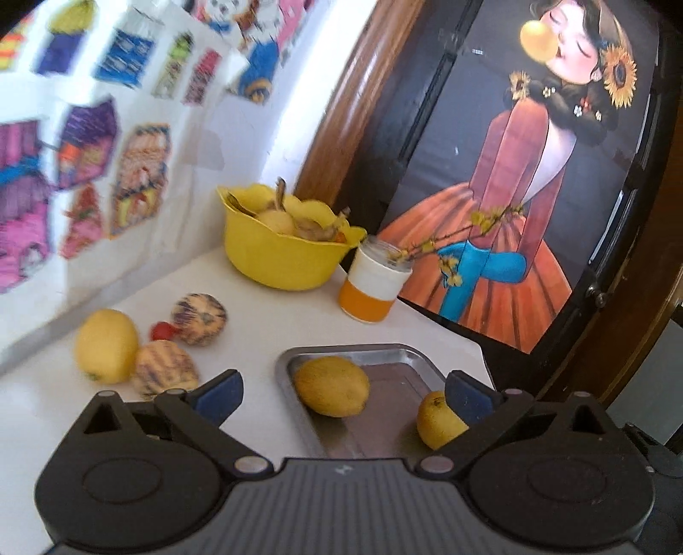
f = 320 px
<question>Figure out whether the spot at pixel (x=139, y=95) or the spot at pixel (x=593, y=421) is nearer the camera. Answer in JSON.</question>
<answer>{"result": "spot at pixel (x=593, y=421)"}</answer>
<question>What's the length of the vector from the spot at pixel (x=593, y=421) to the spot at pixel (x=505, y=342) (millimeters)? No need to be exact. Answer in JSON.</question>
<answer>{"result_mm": 892}</answer>
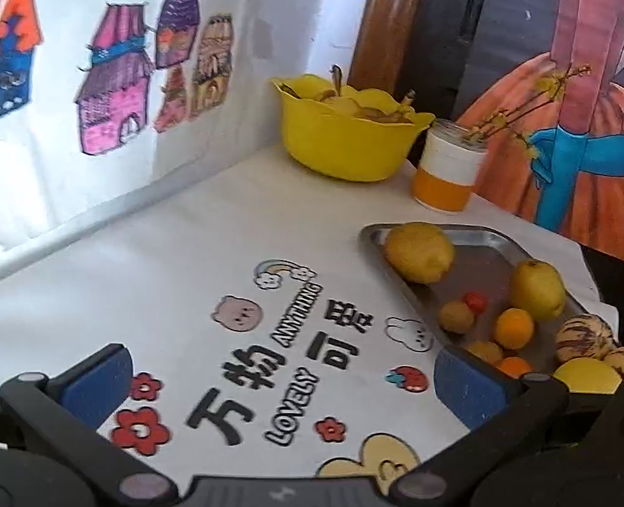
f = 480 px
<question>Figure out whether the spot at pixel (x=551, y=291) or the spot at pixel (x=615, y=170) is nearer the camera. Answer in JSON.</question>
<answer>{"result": "spot at pixel (x=551, y=291)"}</answer>
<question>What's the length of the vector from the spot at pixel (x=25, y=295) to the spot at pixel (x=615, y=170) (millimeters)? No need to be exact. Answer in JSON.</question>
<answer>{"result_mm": 1010}</answer>
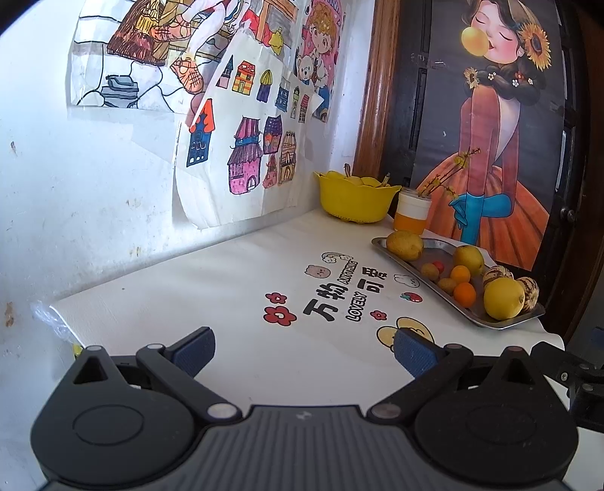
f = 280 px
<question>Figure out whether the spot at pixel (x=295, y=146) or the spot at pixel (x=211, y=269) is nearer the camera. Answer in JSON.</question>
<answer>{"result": "spot at pixel (x=211, y=269)"}</answer>
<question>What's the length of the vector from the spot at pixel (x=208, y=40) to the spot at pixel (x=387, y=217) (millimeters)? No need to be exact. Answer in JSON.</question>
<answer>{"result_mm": 651}</answer>
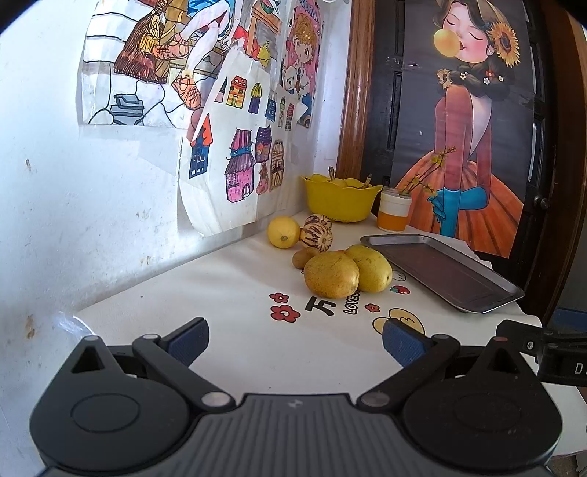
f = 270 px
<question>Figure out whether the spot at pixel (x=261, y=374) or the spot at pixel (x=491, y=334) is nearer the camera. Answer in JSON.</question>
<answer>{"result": "spot at pixel (x=261, y=374)"}</answer>
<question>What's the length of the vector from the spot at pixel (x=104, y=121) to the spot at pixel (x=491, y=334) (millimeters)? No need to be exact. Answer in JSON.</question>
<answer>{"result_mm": 459}</answer>
